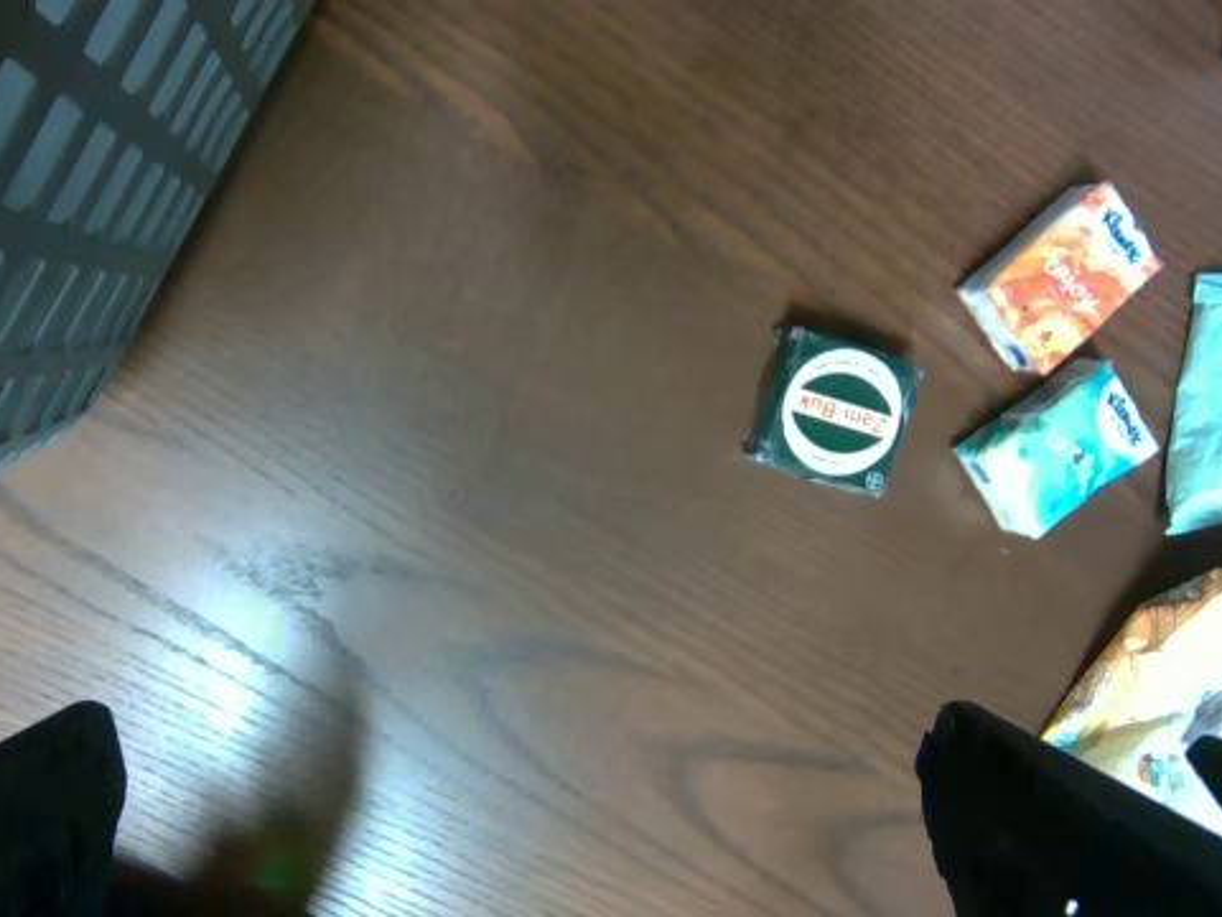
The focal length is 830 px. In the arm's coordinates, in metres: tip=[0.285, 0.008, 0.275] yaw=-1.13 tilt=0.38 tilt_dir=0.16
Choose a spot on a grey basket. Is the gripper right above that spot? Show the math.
Grey basket: at (19, 151)
Where the gripper would land: (442, 476)
Error right in the picture ≈ -0.093 m
Error up in the picture ≈ 0.089 m
Picture right, in the arm's axes = (cos(yaw), sin(yaw)) = (cos(-1.13), sin(-1.13)) = (0.427, -0.904)
Picture up, in the arm's axes = (-sin(yaw), cos(yaw)) = (0.904, 0.427)
Move = error right × picture right + error up × picture up = -0.093 × (0.427, -0.904) + 0.089 × (0.904, 0.427) = (0.041, 0.122) m
New position = tip + move = (0.285, 0.008) + (0.041, 0.122) = (0.326, 0.130) m
Distance to move = √(0.041² + 0.122²) = 0.129 m
Lined up (within 0.02 m)? 0.129 ≥ 0.02, so no
